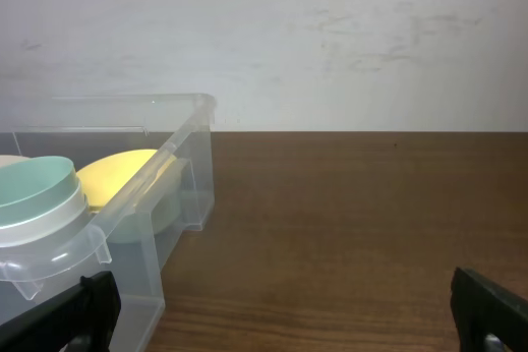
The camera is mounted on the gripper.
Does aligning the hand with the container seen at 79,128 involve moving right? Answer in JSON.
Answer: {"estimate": false}
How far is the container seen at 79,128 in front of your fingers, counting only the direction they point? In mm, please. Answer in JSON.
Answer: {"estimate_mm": 332}
